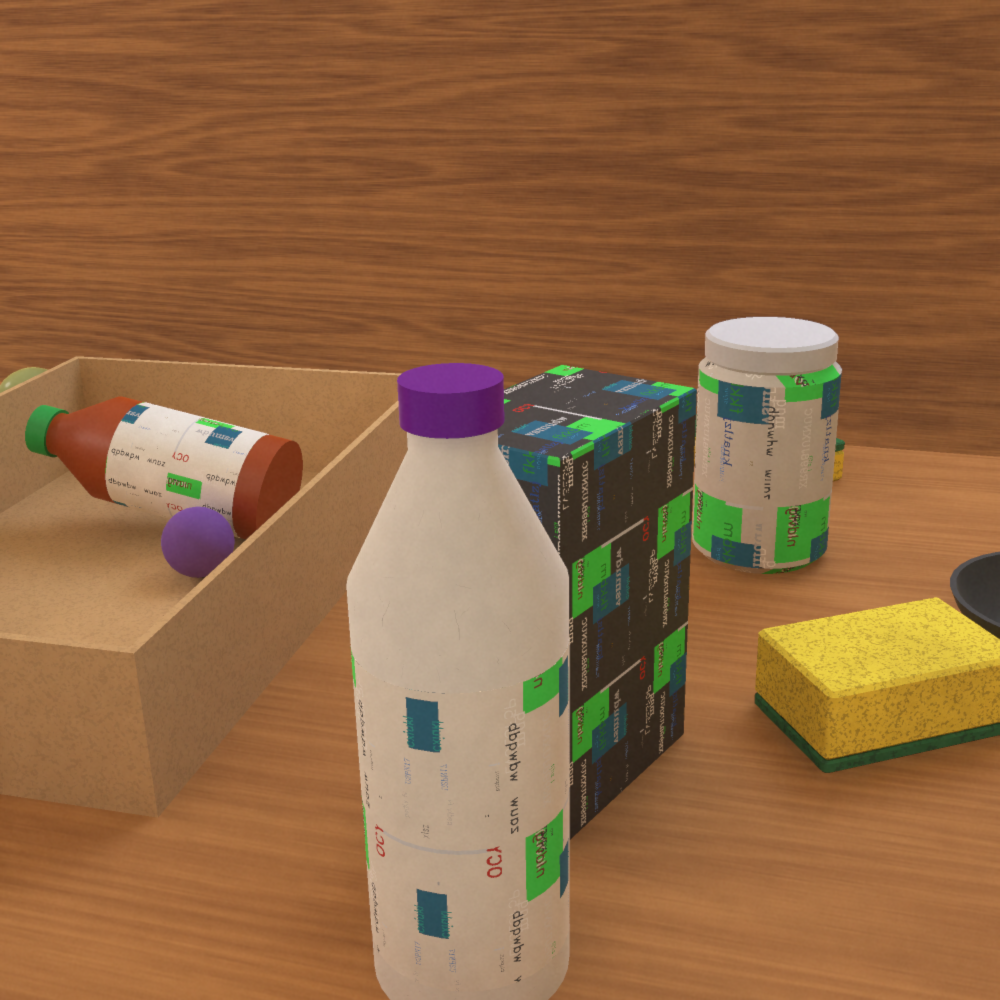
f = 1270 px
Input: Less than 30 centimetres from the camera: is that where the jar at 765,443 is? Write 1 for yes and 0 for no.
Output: 0
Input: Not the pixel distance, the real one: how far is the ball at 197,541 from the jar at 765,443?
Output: about 31.1 centimetres
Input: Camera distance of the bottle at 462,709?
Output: about 35.9 centimetres
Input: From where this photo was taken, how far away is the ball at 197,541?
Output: about 69.0 centimetres
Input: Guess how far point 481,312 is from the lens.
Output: about 111.1 centimetres
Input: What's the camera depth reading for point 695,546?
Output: about 73.0 centimetres
